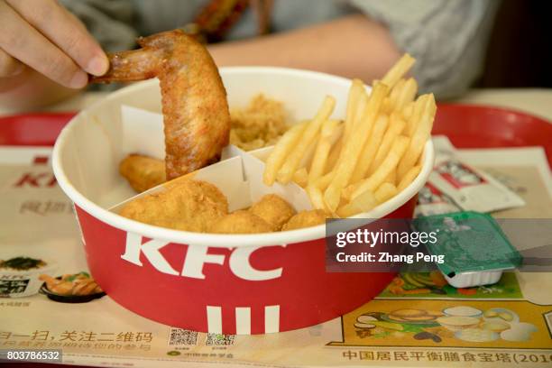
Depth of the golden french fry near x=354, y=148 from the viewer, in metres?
0.520
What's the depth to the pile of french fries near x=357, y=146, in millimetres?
521
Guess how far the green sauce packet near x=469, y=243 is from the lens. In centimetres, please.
54.2
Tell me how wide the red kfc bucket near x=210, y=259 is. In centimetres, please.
18.9
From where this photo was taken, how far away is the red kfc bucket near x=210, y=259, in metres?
0.475
